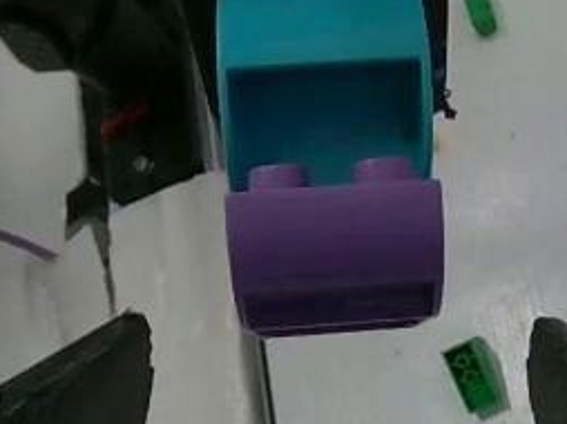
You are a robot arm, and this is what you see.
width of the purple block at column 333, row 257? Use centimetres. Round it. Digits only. 3
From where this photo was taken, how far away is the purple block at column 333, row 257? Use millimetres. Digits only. 127
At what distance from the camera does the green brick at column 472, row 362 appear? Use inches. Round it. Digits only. 16
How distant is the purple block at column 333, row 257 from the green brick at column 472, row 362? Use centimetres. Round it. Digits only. 29
